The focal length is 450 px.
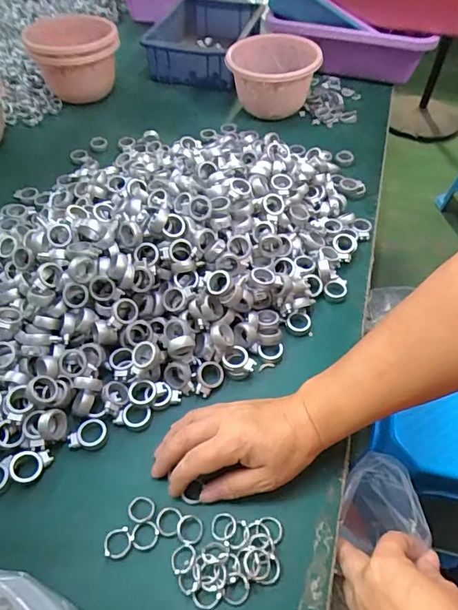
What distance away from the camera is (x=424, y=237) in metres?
1.540

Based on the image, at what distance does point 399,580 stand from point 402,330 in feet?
0.534

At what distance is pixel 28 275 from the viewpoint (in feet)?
1.601

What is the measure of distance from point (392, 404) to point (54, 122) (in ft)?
2.427

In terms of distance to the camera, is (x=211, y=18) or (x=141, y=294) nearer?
(x=141, y=294)

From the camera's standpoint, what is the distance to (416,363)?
1.033 ft

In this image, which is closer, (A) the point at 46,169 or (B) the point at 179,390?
(B) the point at 179,390

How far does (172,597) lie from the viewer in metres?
0.327

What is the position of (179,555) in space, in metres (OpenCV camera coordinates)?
(-0.038, 0.193, 0.343)

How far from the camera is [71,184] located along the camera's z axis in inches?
24.97

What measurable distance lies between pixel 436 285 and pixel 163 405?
0.258m

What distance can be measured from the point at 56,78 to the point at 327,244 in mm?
581

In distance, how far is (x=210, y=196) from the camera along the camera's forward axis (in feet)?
1.622

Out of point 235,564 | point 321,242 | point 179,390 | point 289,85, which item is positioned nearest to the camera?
point 235,564

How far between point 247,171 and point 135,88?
1.469ft

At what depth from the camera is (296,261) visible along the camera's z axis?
522 millimetres

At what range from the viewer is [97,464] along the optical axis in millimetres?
393

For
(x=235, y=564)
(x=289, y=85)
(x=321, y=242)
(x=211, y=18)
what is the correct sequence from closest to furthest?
(x=235, y=564) → (x=321, y=242) → (x=289, y=85) → (x=211, y=18)

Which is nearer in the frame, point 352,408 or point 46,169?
point 352,408

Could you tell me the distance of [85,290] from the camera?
451mm

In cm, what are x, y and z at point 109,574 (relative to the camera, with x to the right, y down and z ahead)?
(-9.0, 20.3, 33.6)

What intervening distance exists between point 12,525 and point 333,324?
349mm

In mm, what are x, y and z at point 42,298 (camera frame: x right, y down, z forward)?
(-187, -7, 449)
